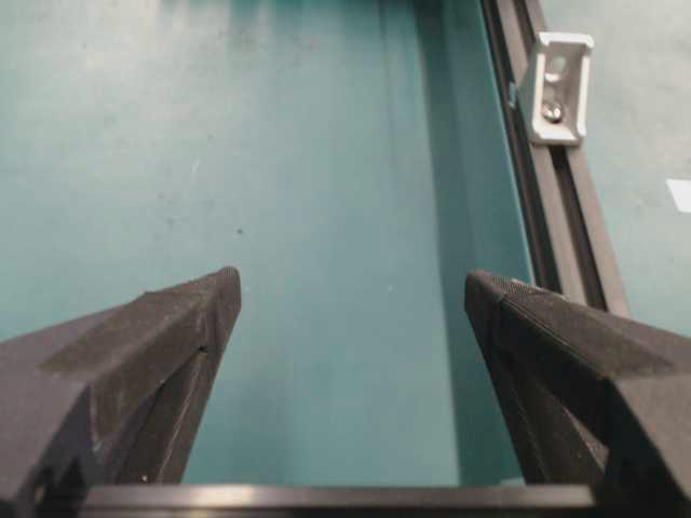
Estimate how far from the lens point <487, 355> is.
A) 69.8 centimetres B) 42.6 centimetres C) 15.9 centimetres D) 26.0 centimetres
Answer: C
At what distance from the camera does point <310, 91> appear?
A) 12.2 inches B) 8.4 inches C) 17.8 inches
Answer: A
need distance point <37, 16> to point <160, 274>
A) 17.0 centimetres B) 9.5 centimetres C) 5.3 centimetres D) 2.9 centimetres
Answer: A
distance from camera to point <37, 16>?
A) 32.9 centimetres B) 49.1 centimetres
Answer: A
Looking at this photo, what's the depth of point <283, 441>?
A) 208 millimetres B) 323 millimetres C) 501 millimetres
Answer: A
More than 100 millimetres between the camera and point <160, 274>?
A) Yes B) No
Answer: A
